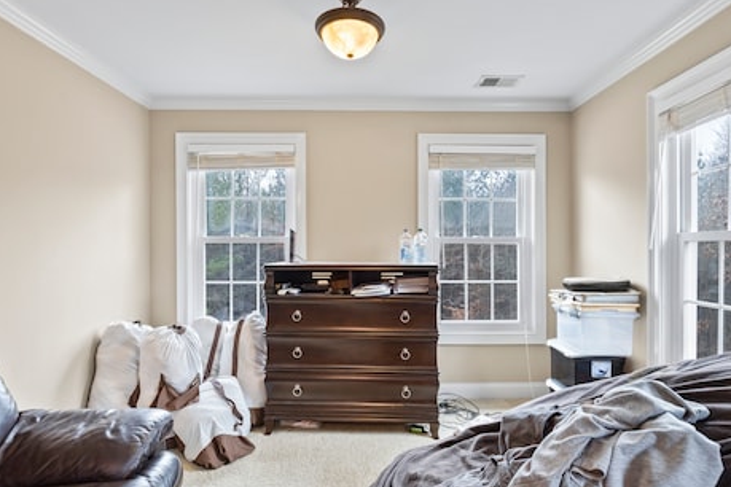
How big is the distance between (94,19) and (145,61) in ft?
1.66

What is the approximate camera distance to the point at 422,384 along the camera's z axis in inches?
114

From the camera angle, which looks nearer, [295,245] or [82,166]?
[82,166]

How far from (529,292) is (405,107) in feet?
6.25

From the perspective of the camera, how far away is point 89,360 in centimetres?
291

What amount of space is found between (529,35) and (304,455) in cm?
290

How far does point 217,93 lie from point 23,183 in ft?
5.21

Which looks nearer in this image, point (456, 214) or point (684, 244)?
point (684, 244)

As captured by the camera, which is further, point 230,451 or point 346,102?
point 346,102

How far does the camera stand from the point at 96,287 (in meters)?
2.98

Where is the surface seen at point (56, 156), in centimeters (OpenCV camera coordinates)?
(-184, -51, 265)

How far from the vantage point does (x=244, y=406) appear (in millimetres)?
2874

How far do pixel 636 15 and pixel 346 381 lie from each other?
278 centimetres

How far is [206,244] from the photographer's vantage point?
12.2ft

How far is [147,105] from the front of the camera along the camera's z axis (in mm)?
3634

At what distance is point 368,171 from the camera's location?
3.64 m

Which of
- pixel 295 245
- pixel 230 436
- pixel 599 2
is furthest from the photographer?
pixel 295 245

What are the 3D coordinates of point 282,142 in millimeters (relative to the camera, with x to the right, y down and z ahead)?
(-679, -828, 3621)

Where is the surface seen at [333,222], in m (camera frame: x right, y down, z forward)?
(-0.26, -0.17, 3.63)

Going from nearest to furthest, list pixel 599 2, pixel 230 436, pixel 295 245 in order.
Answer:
pixel 599 2
pixel 230 436
pixel 295 245

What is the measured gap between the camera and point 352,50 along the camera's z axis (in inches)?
87.2

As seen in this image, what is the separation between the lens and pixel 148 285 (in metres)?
3.64

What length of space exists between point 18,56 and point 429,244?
9.44 ft
